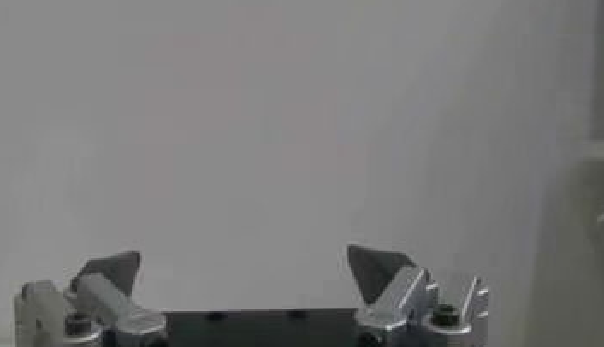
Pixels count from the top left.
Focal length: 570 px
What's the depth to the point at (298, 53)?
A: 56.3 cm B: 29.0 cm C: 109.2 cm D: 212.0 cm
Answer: A
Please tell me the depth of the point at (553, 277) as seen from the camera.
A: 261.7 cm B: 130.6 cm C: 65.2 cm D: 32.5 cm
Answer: C
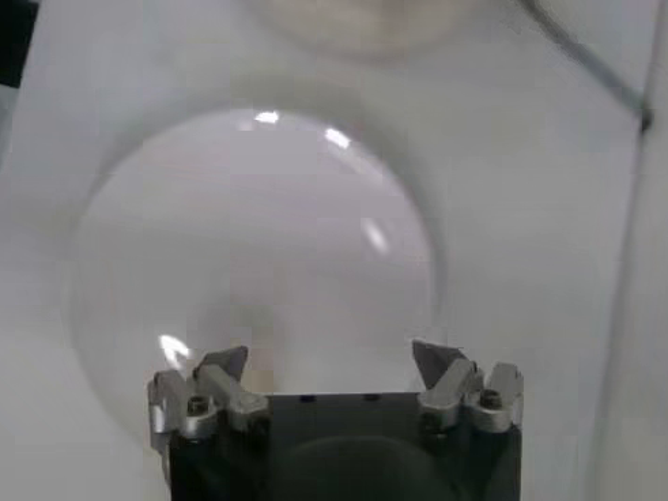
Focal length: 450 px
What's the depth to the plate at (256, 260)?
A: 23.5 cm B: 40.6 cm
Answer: B
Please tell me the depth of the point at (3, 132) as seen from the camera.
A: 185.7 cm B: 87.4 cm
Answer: B
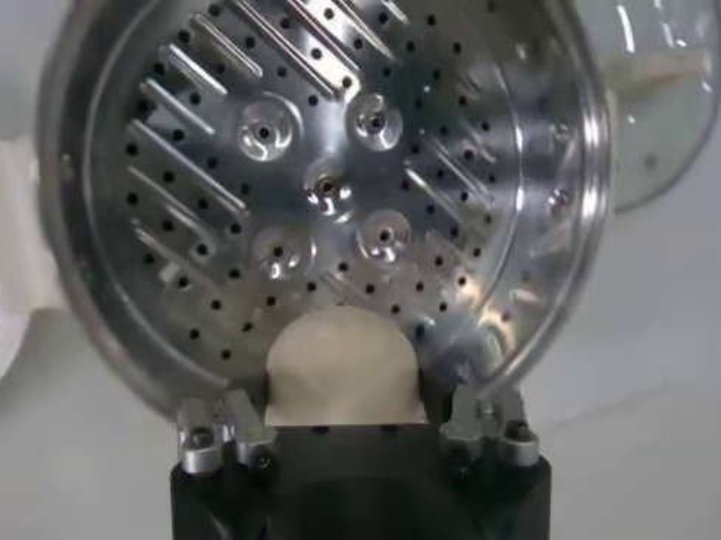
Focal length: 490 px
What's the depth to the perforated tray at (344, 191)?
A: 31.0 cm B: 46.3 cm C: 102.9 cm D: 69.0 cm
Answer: A
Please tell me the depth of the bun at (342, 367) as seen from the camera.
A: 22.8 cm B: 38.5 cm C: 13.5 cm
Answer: A
